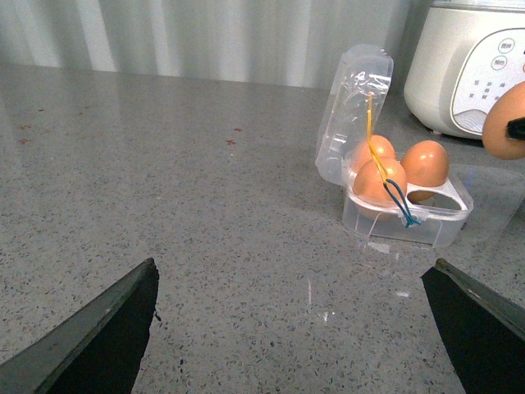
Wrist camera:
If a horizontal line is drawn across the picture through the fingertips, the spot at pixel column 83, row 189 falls above it.
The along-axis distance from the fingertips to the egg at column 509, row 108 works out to 0.159 m.
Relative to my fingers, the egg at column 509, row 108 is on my right.
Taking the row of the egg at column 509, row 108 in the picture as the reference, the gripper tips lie below it.
